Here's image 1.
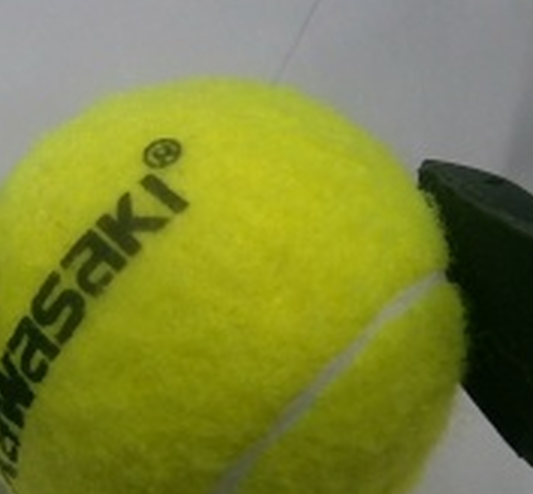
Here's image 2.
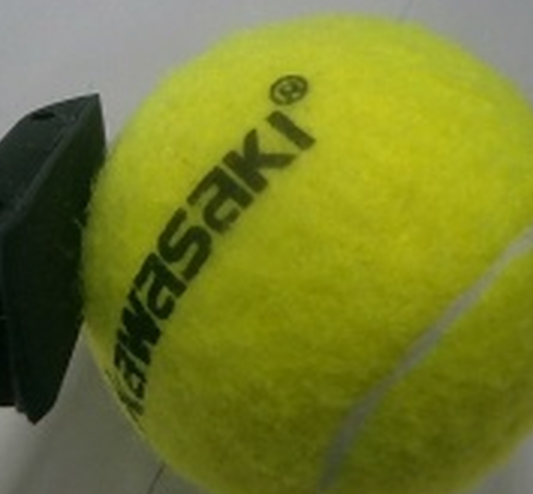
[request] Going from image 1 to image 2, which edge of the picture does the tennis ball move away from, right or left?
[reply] left
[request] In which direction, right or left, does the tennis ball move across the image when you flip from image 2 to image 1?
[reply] left
